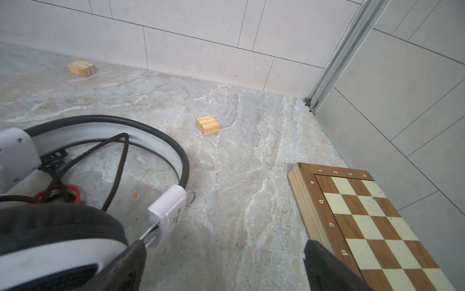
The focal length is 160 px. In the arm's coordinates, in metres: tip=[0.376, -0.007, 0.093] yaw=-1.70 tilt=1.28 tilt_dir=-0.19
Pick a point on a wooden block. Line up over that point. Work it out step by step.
Wooden block: pixel (207, 124)
Going straight down, the gripper lands at: (205, 282)
Gap right in the picture ≈ -0.016 m
Gap up in the picture ≈ 0.199 m
Picture right, in the arm's axes = (cos(yaw), sin(yaw)) = (cos(-1.70), sin(-1.70)) = (-0.129, -0.992)
Picture up, in the arm's axes = (-sin(yaw), cos(yaw)) = (0.992, -0.129)
Move = gap right × picture right + gap up × picture up = -0.016 × (-0.129, -0.992) + 0.199 × (0.992, -0.129) = (0.199, -0.010) m
New position = tip + move = (0.376, -0.007) + (0.199, -0.010) = (0.575, -0.017) m
Distance to move = √(0.199² + (-0.010)²) = 0.199 m
Lined up before the move (within 0.02 m)? 0.199 ≥ 0.02, so no
